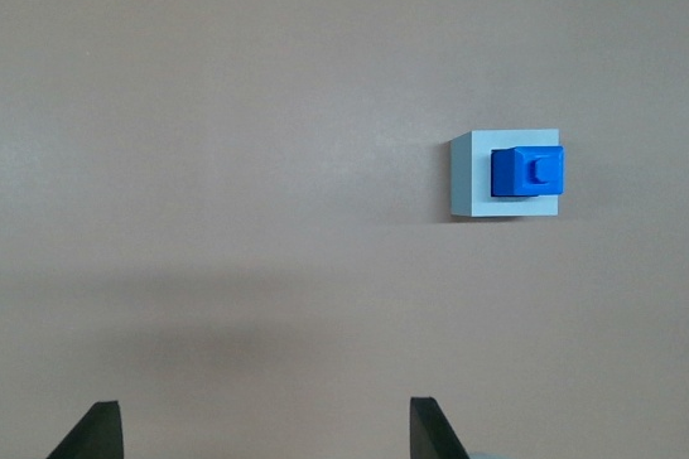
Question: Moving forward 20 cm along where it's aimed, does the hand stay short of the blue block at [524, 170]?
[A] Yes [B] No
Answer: A

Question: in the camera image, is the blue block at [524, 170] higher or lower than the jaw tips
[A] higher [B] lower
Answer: A

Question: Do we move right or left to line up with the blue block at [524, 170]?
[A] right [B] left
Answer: A

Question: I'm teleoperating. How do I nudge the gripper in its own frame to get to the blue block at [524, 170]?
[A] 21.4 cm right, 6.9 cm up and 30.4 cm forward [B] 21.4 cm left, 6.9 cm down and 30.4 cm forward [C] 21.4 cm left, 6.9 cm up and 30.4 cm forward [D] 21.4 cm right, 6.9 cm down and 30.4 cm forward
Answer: A

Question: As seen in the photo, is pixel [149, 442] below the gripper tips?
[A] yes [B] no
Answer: A

